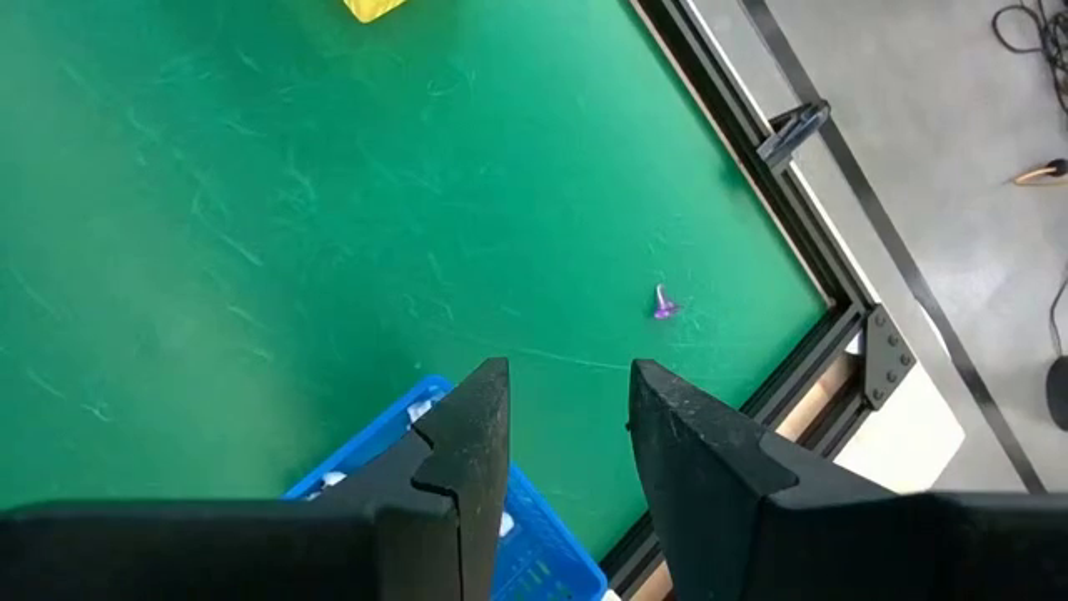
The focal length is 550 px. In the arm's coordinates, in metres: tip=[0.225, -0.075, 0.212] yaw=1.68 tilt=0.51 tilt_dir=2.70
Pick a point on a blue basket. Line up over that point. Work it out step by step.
Blue basket: pixel (546, 568)
Going straight down, the gripper lands at: (445, 352)
Offset right in the picture: about 0.059 m
Offset up in the picture: about -0.126 m
Picture right, in the arm's axes = (cos(yaw), sin(yaw)) = (cos(1.68), sin(1.68)) = (-0.109, 0.994)
Picture up, in the arm's axes = (-sin(yaw), cos(yaw)) = (-0.994, -0.109)
Move = offset right * picture right + offset up * picture up = 0.059 * (-0.109, 0.994) + (-0.126) * (-0.994, -0.109) = (0.119, 0.072) m
Goal = tip + move = (0.225, -0.075) + (0.119, 0.072) = (0.344, -0.003) m
Distance to move = sqrt(0.119^2 + 0.072^2) = 0.139 m
Lined up before moving (within 0.02 m)? 0.139 >= 0.02, so no
